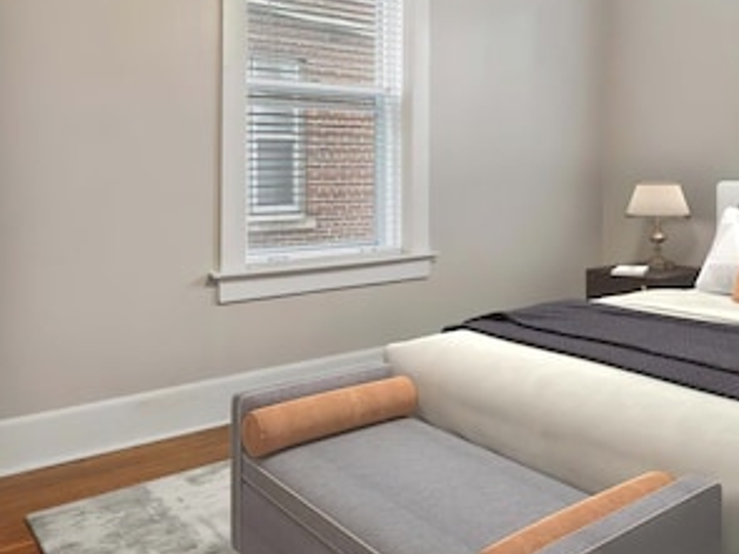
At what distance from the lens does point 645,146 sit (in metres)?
4.54

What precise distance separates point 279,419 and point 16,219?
1.57m

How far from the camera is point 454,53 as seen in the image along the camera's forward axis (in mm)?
4161

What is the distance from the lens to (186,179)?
3.55 meters

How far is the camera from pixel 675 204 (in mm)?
4001

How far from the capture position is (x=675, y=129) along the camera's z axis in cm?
432

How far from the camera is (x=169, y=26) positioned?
3418 mm

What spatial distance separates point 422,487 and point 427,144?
254 centimetres

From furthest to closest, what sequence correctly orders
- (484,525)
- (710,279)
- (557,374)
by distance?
(710,279) > (557,374) > (484,525)

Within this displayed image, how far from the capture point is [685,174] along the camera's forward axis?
4290mm

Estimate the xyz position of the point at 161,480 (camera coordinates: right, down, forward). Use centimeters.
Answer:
(-73, 73, 317)

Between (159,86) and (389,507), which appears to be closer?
(389,507)

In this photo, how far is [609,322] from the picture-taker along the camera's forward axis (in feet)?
8.80

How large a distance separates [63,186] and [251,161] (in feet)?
2.57

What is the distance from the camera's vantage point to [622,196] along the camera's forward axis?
4764 millimetres

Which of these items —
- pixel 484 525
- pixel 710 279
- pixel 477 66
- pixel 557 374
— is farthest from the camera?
pixel 477 66

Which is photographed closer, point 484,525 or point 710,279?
point 484,525

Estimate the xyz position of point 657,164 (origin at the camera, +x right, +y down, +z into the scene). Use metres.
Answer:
(1.82, -0.70, 4.47)

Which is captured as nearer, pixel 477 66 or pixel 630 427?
pixel 630 427

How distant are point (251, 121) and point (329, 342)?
45.9 inches

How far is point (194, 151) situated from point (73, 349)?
0.93 metres

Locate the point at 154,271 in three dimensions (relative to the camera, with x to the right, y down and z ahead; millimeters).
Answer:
(-879, -44, 3544)

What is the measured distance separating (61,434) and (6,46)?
1.52m
